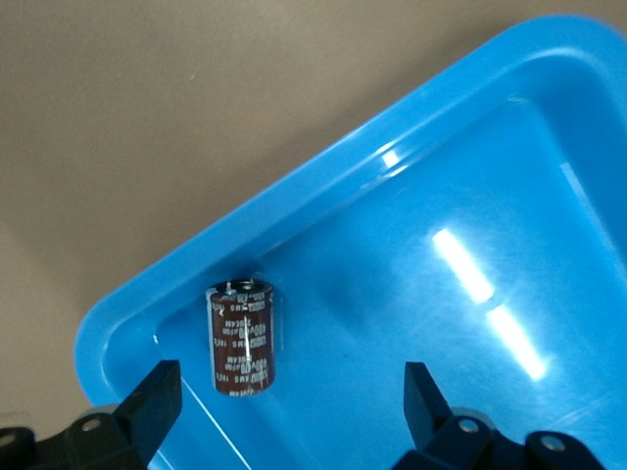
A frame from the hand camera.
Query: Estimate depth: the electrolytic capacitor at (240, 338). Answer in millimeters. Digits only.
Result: 163
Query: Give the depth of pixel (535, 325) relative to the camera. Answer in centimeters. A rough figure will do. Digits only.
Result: 18
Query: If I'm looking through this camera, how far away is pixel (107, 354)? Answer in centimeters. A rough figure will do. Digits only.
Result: 17
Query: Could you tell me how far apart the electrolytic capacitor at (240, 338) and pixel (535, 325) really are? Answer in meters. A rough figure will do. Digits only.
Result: 0.14
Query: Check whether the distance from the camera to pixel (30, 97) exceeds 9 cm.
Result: yes
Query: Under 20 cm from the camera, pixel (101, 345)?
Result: yes
